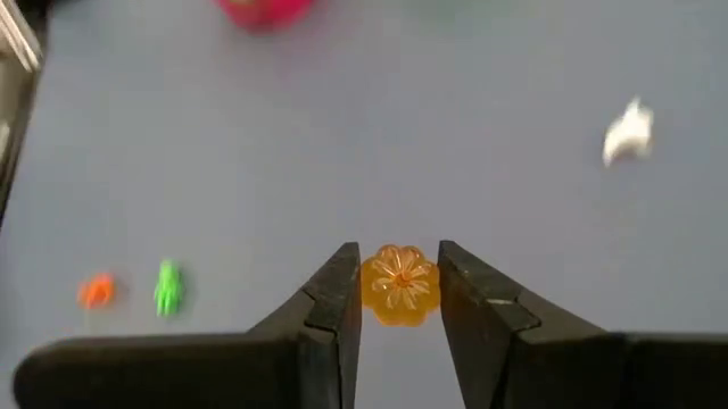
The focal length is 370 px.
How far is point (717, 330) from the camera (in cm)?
19.2
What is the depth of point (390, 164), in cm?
27.7
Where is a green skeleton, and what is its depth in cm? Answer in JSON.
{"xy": [167, 291], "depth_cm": 26.7}
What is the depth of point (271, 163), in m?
0.304
